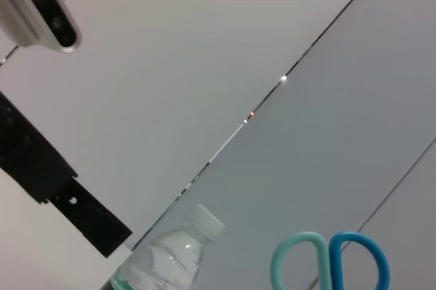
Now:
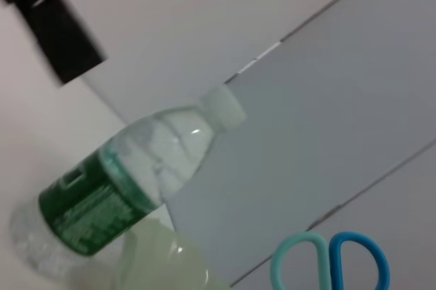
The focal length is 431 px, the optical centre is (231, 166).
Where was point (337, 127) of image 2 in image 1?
[303, 201]
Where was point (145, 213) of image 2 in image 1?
out of view
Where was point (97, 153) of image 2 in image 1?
[110, 284]
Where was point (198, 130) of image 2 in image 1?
[189, 245]
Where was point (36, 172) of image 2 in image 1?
out of view
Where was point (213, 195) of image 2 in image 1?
[207, 285]
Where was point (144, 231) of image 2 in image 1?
out of view
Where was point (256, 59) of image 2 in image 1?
[219, 151]
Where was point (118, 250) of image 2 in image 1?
out of view
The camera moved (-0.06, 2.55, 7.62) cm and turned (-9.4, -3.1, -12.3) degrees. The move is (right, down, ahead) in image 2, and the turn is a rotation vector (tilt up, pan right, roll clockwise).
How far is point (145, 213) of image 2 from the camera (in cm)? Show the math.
In image 1: out of view, so can't triangulate
Depth by eye ≈ 30.3 cm
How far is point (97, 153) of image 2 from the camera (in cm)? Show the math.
In image 1: (110, 284)
Lens distortion: small
With the camera's turn undone = (110, 284) rotated by (9.4, 3.1, 12.3) degrees = (123, 185)
Disparity in y = 185 − 153 = 32 px
Pixels from centre = 185 − 166 = 19 px
Depth = (focal length × move down − pixels from centre × move ahead) / disparity = (431 × 2.55 − 19 × 7.62) / 32 = (1099.05 − 144.78) / 32 = 954.27 / 32 = 29.8 cm
